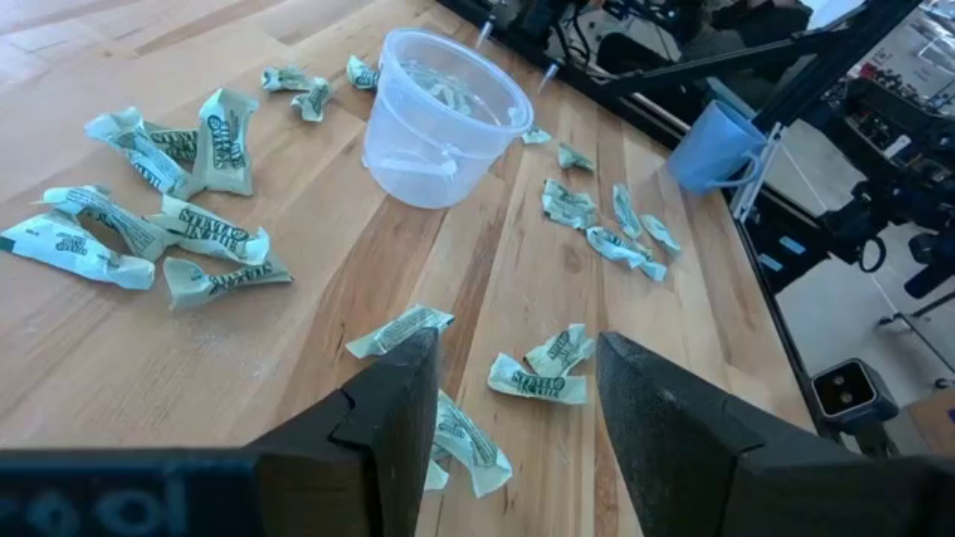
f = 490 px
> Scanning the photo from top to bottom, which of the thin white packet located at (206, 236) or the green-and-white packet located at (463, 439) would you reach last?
the green-and-white packet
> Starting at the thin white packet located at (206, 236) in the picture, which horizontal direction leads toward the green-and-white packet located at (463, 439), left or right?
right
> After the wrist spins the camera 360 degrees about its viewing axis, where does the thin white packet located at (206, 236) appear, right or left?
left
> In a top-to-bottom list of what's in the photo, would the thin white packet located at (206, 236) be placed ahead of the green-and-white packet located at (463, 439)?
yes
